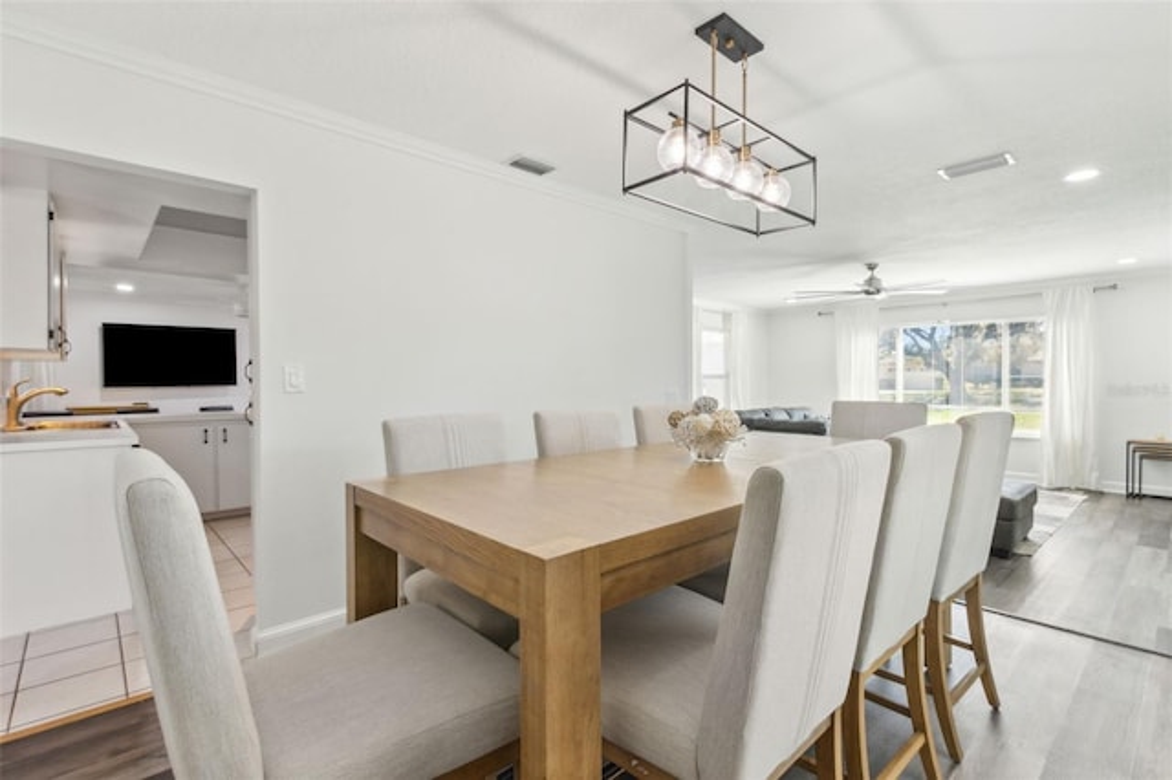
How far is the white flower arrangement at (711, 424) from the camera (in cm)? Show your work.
Endpoints: (672, 411), (722, 459)
Real span ~ 24.9 cm
Span in pixels = sqrt((722 - 672)**2 + (459 - 411)**2) = 69 px
Focal length ~ 560 px
Depth = focal length * real span / span in pixels = 560 * 24.9 / 69 = 202.1 cm
